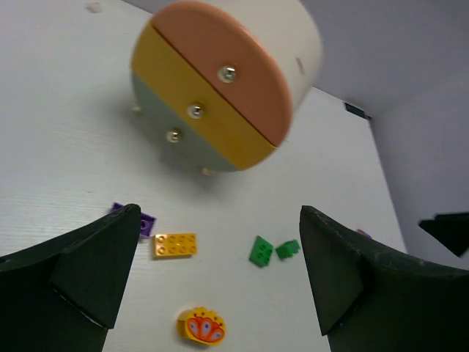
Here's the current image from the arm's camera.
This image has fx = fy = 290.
| fingertip distance (the small green brick at pixel [261, 253]) | 37 cm |
